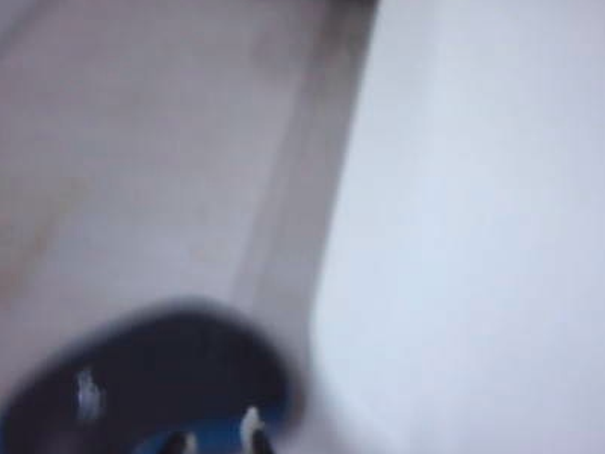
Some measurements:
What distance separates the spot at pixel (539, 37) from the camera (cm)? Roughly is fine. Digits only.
34
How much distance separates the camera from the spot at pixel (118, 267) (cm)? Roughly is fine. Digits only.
28
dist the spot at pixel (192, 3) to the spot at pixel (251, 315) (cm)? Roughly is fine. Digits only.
26
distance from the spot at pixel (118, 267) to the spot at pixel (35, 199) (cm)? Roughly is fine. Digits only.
6
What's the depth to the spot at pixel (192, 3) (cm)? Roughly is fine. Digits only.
45
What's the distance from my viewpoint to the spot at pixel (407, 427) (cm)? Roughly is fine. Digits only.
18
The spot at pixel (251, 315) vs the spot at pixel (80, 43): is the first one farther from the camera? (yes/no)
no
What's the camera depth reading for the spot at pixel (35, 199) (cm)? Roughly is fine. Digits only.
31
